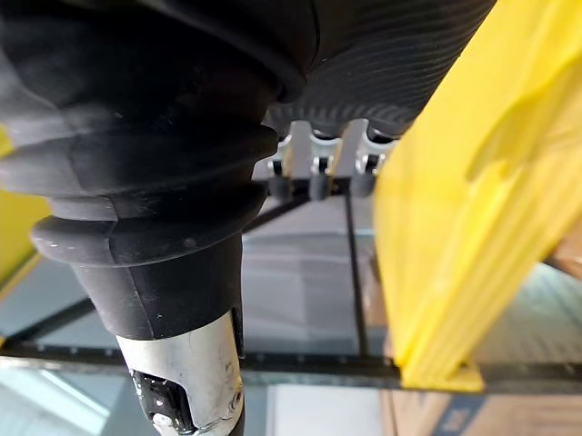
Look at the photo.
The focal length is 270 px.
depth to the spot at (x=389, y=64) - 76 millimetres
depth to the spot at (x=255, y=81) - 55 millimetres
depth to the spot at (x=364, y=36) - 67 millimetres
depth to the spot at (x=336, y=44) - 66 millimetres
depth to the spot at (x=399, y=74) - 79 millimetres
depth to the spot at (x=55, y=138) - 50 millimetres
